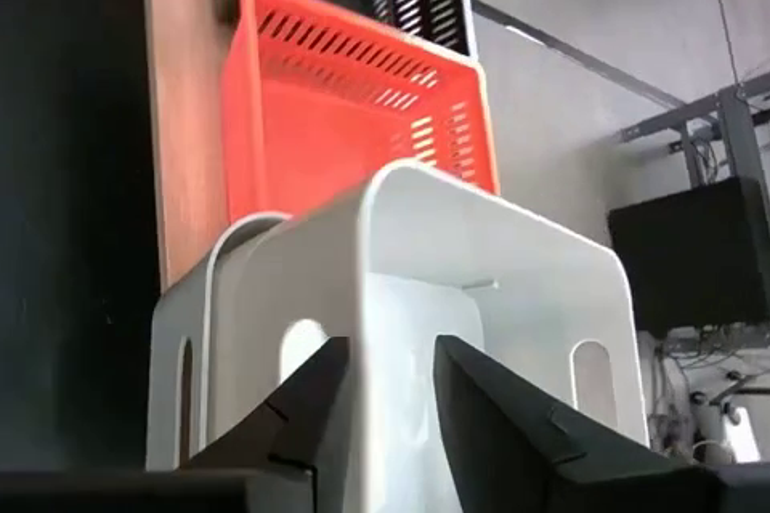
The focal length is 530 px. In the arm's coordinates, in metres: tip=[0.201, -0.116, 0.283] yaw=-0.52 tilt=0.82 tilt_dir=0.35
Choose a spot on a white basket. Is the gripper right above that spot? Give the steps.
White basket: at (440, 279)
Spot straight below the gripper: (117, 393)
Gap right in the image ≈ 0.088 m
Gap up in the image ≈ 0.047 m
Image right, in the arm's axes = (cos(yaw), sin(yaw)) = (cos(-0.52), sin(-0.52)) = (0.868, -0.497)
Image up, in the arm's axes = (-sin(yaw), cos(yaw)) = (0.497, 0.868)
Move = gap right × image right + gap up × image up = 0.088 × (0.868, -0.497) + 0.047 × (0.497, 0.868) = (0.100, -0.003) m
Target = tip + move = (0.201, -0.116) + (0.100, -0.003) = (0.301, -0.119) m
Length of the move = √(0.100² + (-0.003)²) = 0.100 m
Lined up (within 0.02 m)? 0.100 ≥ 0.02, so no
